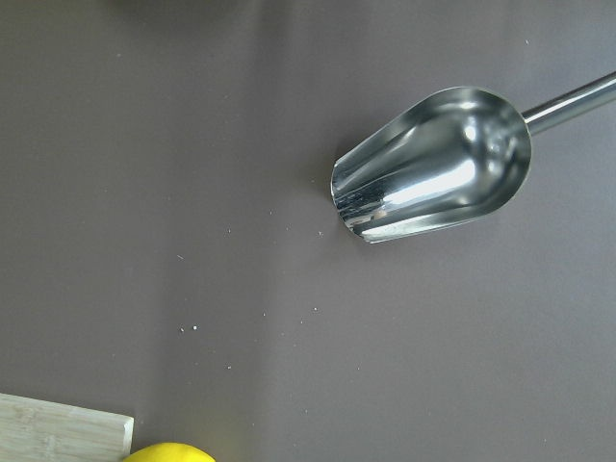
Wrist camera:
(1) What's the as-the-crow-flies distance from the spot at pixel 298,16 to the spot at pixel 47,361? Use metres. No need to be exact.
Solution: I get 0.36 metres.
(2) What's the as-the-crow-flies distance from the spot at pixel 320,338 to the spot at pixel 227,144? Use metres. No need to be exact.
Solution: I get 0.18 metres.
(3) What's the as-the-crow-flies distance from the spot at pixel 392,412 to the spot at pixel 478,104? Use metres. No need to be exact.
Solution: I get 0.25 metres.
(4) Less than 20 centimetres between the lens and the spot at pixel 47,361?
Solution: No
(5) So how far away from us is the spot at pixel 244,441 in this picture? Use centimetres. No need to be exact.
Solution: I'd say 38 centimetres.
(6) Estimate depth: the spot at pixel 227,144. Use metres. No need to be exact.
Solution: About 0.37 metres.
